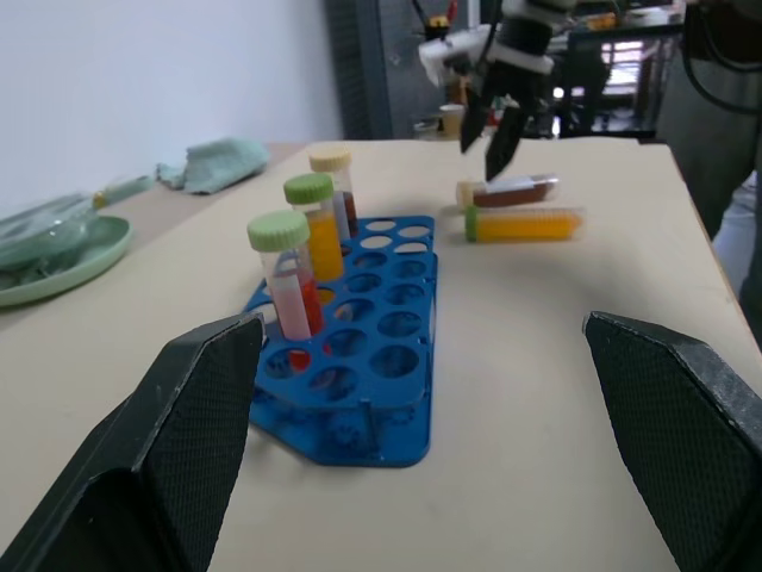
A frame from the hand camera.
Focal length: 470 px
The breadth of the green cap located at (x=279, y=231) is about 0.03 metres.
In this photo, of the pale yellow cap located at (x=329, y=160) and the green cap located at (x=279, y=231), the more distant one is the pale yellow cap.
